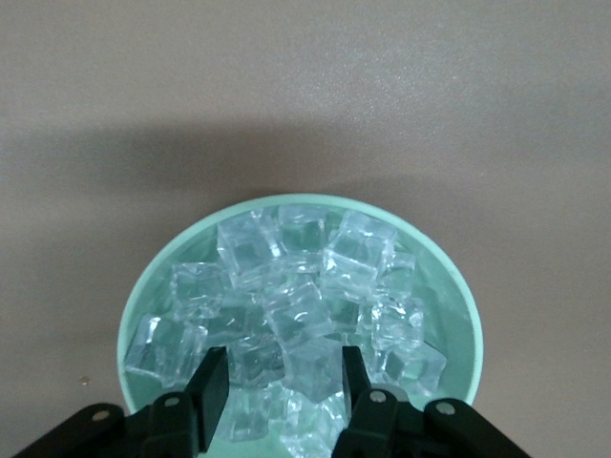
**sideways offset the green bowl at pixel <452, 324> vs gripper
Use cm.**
Roughly 6.5 centimeters to the right for the green bowl at pixel <452, 324>.

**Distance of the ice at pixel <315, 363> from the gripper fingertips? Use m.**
My estimate: 0.022 meters.

